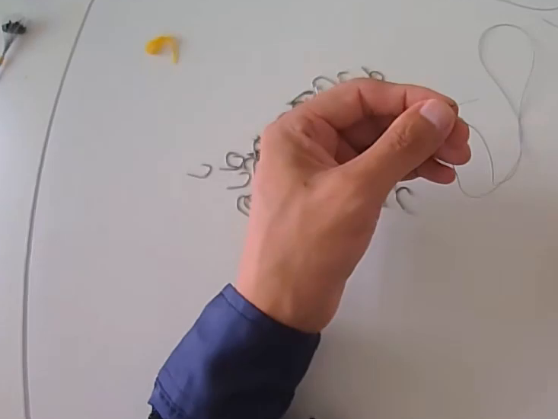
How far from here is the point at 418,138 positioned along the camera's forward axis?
0.194 metres

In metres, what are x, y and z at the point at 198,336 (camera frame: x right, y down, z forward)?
(-0.039, 0.056, 0.210)

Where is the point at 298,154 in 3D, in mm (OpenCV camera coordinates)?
(8, -24, 206)

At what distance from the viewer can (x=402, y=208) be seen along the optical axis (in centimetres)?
27.1

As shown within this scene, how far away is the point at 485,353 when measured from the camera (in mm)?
238

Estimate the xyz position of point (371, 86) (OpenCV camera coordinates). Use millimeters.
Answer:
(40, -58, 211)

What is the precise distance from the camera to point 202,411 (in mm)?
194

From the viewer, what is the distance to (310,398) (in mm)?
256

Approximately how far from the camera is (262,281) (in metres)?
0.195

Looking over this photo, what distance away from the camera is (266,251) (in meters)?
0.194

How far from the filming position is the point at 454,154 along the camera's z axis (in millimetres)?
217

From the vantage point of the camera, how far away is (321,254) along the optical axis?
0.620ft
